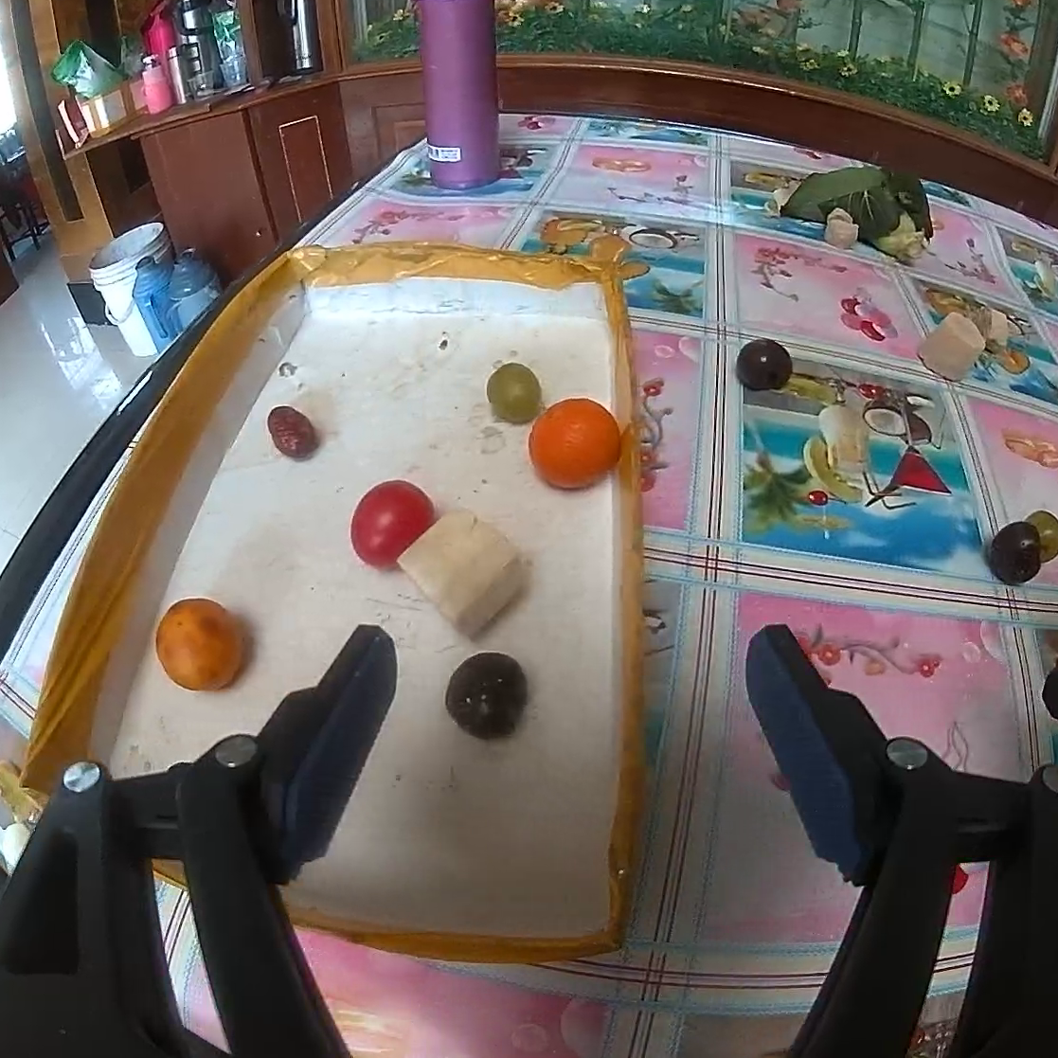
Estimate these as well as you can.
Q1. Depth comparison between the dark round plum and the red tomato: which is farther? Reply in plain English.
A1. Measured from the camera, the farther of the dark round plum and the red tomato is the red tomato.

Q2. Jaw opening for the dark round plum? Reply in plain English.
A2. From the image, the width of the dark round plum is estimated at 0.024 m.

